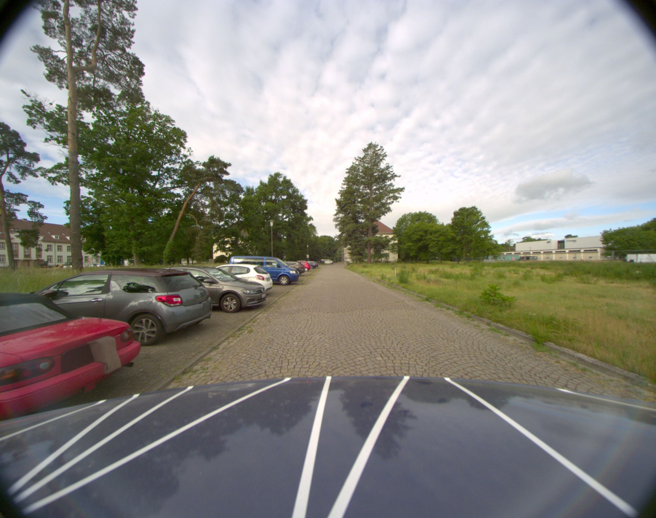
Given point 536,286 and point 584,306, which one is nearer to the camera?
point 584,306

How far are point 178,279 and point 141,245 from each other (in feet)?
132

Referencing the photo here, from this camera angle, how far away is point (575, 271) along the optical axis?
15064 millimetres

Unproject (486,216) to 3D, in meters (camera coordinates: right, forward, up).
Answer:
(29.86, 43.71, 8.52)

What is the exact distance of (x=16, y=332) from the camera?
267cm

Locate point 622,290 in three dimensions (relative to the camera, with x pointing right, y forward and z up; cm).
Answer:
(1285, 1010, -128)

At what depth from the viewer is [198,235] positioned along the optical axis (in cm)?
3977

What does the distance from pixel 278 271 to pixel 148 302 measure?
10.9 meters

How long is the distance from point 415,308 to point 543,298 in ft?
16.2

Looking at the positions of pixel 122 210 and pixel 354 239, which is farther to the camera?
pixel 354 239

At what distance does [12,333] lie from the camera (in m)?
2.65

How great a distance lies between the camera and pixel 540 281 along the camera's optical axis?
12468mm

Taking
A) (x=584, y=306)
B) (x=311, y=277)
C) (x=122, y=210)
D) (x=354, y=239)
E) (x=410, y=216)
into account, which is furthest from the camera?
(x=410, y=216)

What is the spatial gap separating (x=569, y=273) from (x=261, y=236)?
164 feet

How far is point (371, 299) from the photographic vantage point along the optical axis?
30.6ft

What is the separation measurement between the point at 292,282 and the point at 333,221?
47234 millimetres

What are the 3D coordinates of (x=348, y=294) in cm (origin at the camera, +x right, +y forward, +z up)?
(90, 1082, -154)

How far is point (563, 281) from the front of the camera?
13.6 m

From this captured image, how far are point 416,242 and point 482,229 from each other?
17986 millimetres

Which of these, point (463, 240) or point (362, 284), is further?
point (463, 240)

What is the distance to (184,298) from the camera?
16.1 feet

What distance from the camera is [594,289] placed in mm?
10543

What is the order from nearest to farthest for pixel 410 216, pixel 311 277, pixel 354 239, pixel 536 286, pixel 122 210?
pixel 536 286
pixel 311 277
pixel 122 210
pixel 354 239
pixel 410 216
